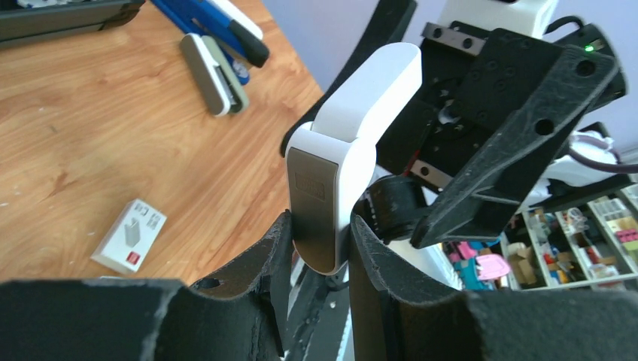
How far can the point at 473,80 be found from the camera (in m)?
0.18

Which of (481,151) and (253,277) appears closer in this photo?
(253,277)

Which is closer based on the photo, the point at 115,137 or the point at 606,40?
the point at 606,40

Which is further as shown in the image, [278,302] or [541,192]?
[541,192]

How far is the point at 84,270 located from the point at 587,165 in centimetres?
51.4

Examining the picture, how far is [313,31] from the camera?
26.38 inches

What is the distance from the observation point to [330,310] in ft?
1.43

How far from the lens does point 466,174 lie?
0.14 meters

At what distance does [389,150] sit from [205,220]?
0.22 metres

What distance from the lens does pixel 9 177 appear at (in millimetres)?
223

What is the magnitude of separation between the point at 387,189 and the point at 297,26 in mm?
427

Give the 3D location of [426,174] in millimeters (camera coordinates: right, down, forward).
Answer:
(65, -6, 208)

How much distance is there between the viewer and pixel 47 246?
22.6 cm

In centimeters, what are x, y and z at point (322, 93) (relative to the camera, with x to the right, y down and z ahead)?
(-0.5, -18.8, 67.9)

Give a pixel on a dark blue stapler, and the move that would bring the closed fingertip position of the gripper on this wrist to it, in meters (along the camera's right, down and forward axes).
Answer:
(217,22), offset (-0.133, -0.220, 0.257)

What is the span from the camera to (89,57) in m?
0.30

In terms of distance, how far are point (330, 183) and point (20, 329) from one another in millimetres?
90

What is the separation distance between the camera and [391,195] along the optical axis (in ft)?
1.46
